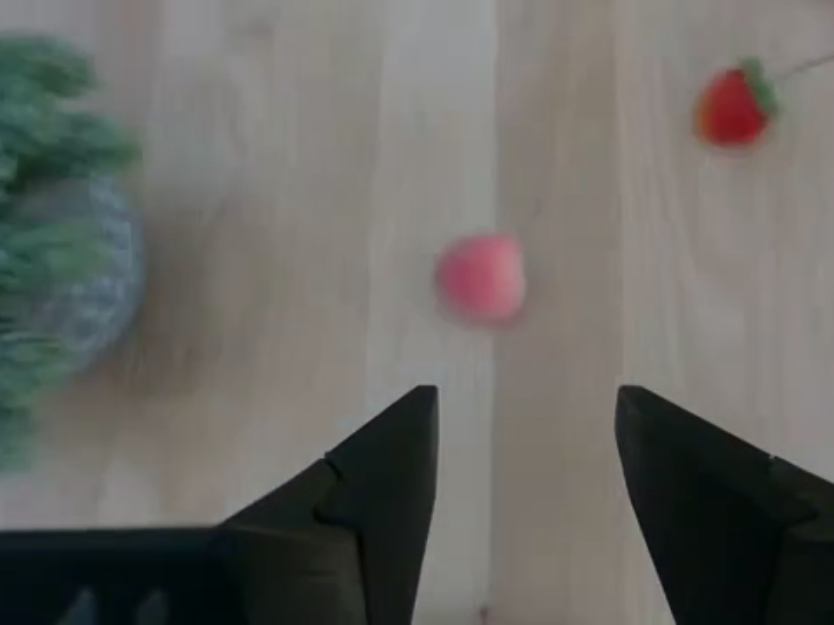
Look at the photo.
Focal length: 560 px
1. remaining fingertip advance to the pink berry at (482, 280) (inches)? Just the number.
3.3
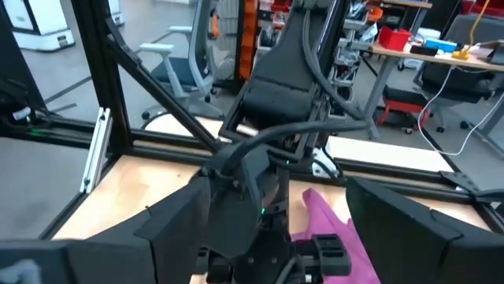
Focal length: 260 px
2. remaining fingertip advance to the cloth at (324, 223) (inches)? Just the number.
9.2
